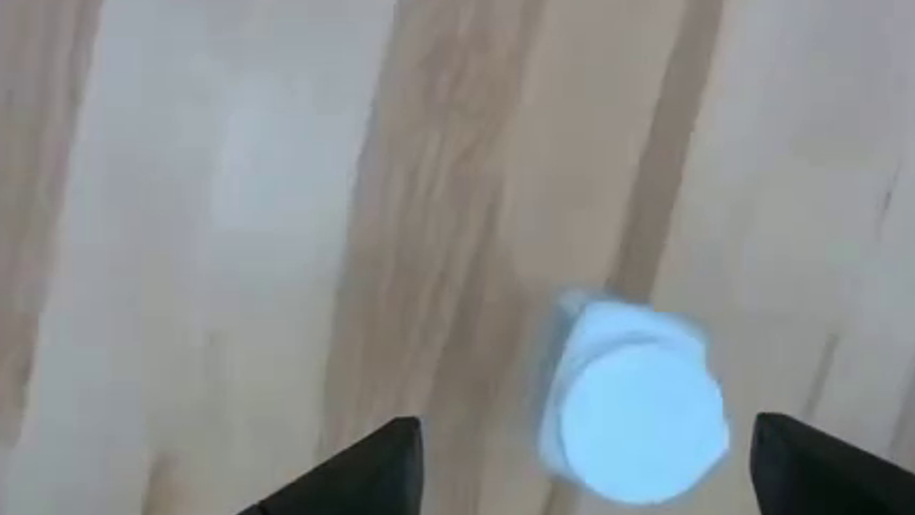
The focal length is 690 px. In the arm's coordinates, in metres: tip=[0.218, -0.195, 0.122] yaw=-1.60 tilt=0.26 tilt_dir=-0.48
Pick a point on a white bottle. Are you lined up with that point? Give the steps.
White bottle: at (638, 411)
Going straight down, the gripper lands at: (510, 338)
Offset right in the picture ≈ 0.021 m
Offset up in the picture ≈ -0.005 m
Picture right, in the arm's axes = (cos(yaw), sin(yaw)) = (cos(-1.60), sin(-1.60)) = (-0.029, -1.000)
Picture up, in the arm's axes = (-sin(yaw), cos(yaw)) = (1.000, -0.029)
Move = offset right × picture right + offset up × picture up = 0.021 × (-0.029, -1.000) + (-0.005) × (1.000, -0.029) = (-0.006, -0.021) m
Goal = tip + move = (0.218, -0.195) + (-0.006, -0.021) = (0.212, -0.216) m
Distance to move = √((-0.006)² + (-0.021)²) = 0.022 m
Lined up (within 0.02 m)? 0.022 ≥ 0.02, so no
